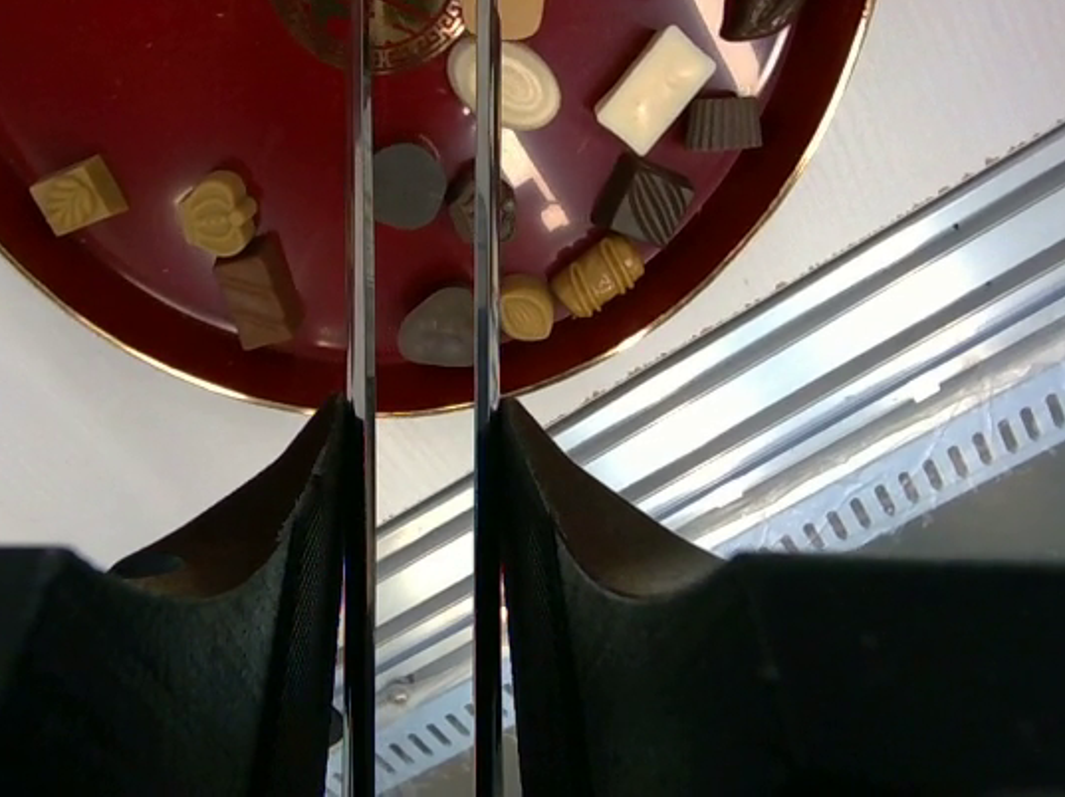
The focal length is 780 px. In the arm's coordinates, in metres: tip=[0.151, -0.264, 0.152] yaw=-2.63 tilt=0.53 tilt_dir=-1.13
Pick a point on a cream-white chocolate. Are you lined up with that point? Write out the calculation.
Cream-white chocolate: at (665, 78)
Where the gripper would land: (409, 248)
Gap right in the image ~ 0.080 m
Gap up in the image ~ 0.058 m
Image right, in the arm's axes = (cos(yaw), sin(yaw)) = (cos(-2.63), sin(-2.63)) = (-0.872, -0.490)
Image up, in the arm's axes = (-sin(yaw), cos(yaw)) = (0.490, -0.872)
Move = gap right * image right + gap up * image up = 0.080 * (-0.872, -0.490) + 0.058 * (0.490, -0.872) = (-0.041, -0.090) m
New position = tip + move = (0.151, -0.264) + (-0.041, -0.090) = (0.110, -0.354) m
Length of the move = sqrt((-0.041)**2 + (-0.090)**2) = 0.099 m
Lined up (within 0.02 m)? 0.099 >= 0.02, so no
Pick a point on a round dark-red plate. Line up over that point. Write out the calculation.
Round dark-red plate: at (66, 4)
Where the gripper would land: (409, 248)
Gap right in the image ~ -0.108 m
Gap up in the image ~ 0.079 m
Image right, in the arm's axes = (cos(yaw), sin(yaw)) = (cos(-2.63), sin(-2.63)) = (-0.872, -0.490)
Image up, in the arm's axes = (-sin(yaw), cos(yaw)) = (0.490, -0.872)
Move = gap right * image right + gap up * image up = -0.108 * (-0.872, -0.490) + 0.079 * (0.490, -0.872) = (0.133, -0.016) m
New position = tip + move = (0.151, -0.264) + (0.133, -0.016) = (0.284, -0.280) m
Length of the move = sqrt(0.133**2 + (-0.016)**2) = 0.134 m
Lined up already (within 0.02 m)? 0.134 >= 0.02, so no
